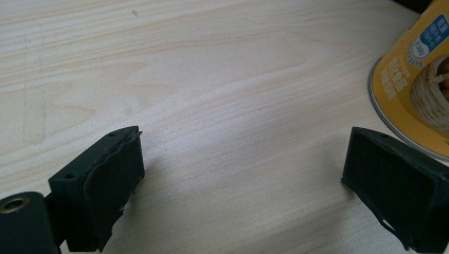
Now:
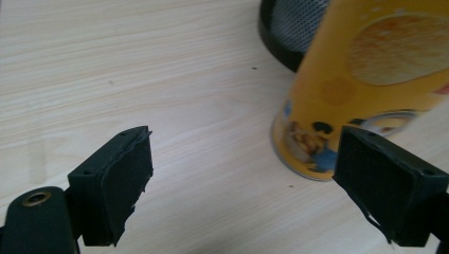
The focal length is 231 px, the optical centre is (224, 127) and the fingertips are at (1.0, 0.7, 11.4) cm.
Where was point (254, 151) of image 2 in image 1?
[345, 113]
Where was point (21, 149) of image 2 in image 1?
[16, 96]
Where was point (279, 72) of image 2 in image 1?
[373, 2]
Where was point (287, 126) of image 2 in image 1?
[419, 72]
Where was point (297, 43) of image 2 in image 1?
out of view
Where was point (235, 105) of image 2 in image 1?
[311, 45]
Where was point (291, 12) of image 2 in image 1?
out of view
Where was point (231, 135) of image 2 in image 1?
[309, 87]
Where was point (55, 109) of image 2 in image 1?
[61, 46]
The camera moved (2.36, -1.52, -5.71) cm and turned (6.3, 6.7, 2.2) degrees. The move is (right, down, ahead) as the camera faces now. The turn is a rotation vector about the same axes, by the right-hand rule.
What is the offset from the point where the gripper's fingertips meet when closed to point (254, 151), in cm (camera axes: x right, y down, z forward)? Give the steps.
In image 1: (345, 113)
Lens distortion: small
Without the rotation = (345, 113) rotated by (-6.3, -6.7, -2.2) degrees = (312, 135)
Shift in x = 312 - 254 = 58 px
Pixels from centre = 312 - 224 = 88 px
Depth = (focal length * move right - pixels from centre * move ahead) / shift = (231 * 2.36 - 88 * (-5.71)) / 58 = (545.16 - (-502.48)) / 58 = 1047.64 / 58 = 18.1 cm
Right of the camera = (x - centre x) * depth / focal length = (254 - 224) * 18.1 / 231 = 2.4 cm
Down from the camera = (y - centre y) * depth / focal length = (151 - 127) * 18.1 / 231 = 1.9 cm
From the fingertips = (right, down, depth) - fingertips = (2.4, 1.9, 18.1) - (1.0, 0.7, 11.4) = (1.4, 1.2, 6.7) cm
Is that point where the fingertips would close? no
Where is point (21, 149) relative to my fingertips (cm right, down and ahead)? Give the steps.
In image 1: (16, 96)
Lens distortion: small
Without the rotation = (16, 96) rotated by (-6.3, -6.7, -2.2) degrees = (-38, 129)
Shift in x = -38 - 21 = -59 px
Pixels from centre = -38 - 224 = -262 px
Depth = (focal length * move right - pixels from centre * move ahead) / shift = (231 * 2.36 - (-262) * (-5.71)) / (-59) = (545.16 - 1496.02) / (-59) = -950.86 / (-59) = 16.1 cm
Right of the camera ≈ -14.3 cm
Down from the camera ≈ 1.6 cm
From the fingertips = (right, down, depth) - fingertips = (-14.3, 1.6, 16.1) - (1.0, 0.7, 11.4) = (-15.3, 0.9, 4.7) cm
Is that point where the fingertips would close? no
